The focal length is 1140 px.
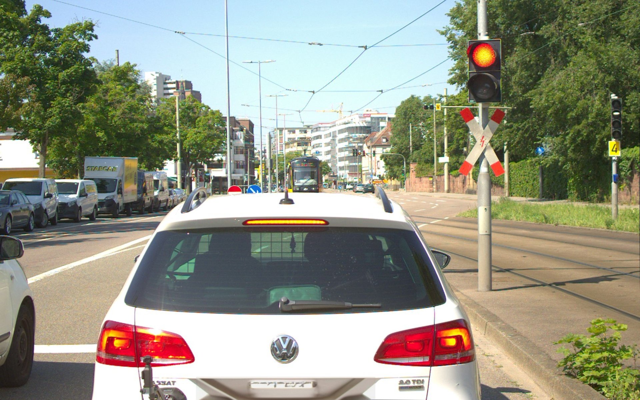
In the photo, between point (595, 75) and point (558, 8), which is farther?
point (558, 8)

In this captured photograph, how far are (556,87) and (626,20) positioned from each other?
5068 mm

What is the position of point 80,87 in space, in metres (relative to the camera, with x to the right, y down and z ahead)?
(-11.71, -5.29, 56.26)

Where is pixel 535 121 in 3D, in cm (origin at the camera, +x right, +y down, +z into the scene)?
(1129, -386, 5917)

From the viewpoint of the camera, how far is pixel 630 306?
12.1 m

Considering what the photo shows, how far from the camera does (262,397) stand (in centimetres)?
446

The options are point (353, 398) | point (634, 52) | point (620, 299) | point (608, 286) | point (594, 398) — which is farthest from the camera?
point (634, 52)

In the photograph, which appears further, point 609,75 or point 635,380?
point 609,75

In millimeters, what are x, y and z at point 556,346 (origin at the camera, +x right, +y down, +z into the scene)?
(1951, 1228, 9351)

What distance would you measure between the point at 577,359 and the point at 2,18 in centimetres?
2748

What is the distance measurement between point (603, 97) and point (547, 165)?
61.2 feet

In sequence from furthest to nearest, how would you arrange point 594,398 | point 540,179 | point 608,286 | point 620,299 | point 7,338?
point 540,179
point 608,286
point 620,299
point 7,338
point 594,398

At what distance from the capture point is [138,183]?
199 ft

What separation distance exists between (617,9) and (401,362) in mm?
51112

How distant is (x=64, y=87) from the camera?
54.8 metres

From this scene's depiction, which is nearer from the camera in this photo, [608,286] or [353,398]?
[353,398]

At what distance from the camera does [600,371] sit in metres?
7.65

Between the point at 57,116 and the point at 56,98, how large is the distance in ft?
2.99

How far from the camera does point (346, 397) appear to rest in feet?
14.7

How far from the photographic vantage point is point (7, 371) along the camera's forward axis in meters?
8.10

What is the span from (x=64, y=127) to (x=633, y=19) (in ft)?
87.6

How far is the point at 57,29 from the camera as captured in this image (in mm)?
55945

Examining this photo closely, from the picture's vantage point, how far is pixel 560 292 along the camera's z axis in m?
13.7
